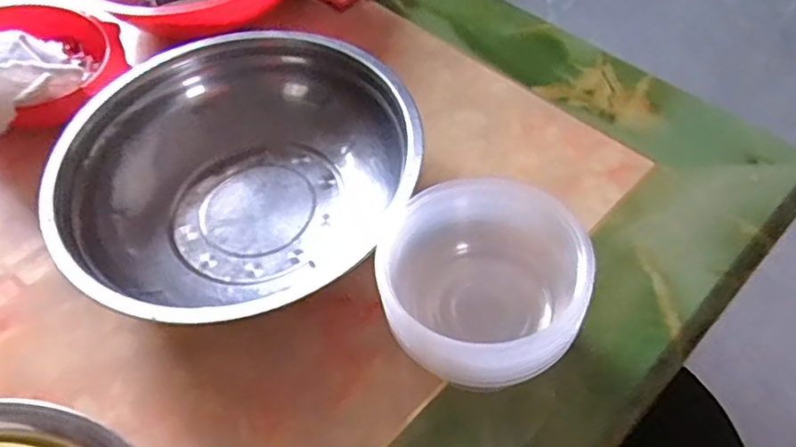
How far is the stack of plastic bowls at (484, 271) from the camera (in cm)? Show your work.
Edge pixels: (375, 275), (595, 275)
Real size ≈ 13.4 cm
Apparent size = 595 - 375 = 220 px
Focal length ≈ 620 px
Distance = focal length · real size / apparent size = 620 · 13.4 / 220 = 37.8 cm
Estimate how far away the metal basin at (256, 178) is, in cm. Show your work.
Edge pixels: (41, 178), (418, 178)
Real size ≈ 27.9 cm
Apparent size = 418 - 41 = 377 px
Distance = focal length · real size / apparent size = 620 · 27.9 / 377 = 45.9 cm
